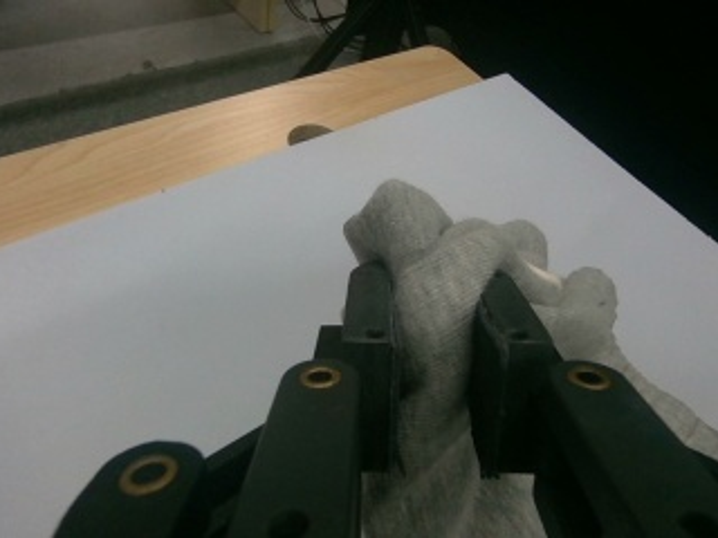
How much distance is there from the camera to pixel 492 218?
1.311 ft

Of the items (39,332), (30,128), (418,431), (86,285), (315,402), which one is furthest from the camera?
(30,128)

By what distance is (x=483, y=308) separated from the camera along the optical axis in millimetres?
90

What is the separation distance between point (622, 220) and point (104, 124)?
1.251 m

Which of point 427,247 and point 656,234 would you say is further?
point 656,234

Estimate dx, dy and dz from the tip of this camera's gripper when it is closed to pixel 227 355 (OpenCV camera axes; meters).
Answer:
(-0.092, 0.043, 0.177)

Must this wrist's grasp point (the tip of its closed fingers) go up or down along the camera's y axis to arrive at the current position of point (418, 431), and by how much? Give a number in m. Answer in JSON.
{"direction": "down", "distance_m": 0.024}

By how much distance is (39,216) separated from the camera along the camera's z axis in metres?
0.345

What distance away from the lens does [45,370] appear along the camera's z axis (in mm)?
266

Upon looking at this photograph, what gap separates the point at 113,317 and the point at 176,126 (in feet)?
0.654

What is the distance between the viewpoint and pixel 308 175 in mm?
388

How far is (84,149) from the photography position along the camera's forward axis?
38.9 centimetres

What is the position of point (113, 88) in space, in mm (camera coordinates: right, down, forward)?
(-657, -484, 1338)

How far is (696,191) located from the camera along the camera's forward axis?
3.160 feet

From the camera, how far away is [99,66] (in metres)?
1.378

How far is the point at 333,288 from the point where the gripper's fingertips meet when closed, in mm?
221

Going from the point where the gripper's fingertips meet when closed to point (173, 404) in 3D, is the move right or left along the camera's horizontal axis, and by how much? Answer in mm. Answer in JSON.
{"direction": "left", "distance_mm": 116}

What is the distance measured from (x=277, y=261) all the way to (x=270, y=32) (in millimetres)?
1510

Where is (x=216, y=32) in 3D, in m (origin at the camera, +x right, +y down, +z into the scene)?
(-0.451, -0.754, 1.572)

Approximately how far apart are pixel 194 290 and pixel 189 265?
0.064 feet

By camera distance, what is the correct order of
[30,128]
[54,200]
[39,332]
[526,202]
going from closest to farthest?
[39,332] < [54,200] < [526,202] < [30,128]

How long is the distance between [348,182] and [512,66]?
107.1 cm

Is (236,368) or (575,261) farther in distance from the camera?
(575,261)

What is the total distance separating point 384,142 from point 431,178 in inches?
2.16

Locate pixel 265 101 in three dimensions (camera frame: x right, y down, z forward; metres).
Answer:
(-0.087, -0.157, 0.464)

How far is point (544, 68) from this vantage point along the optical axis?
1.177 m
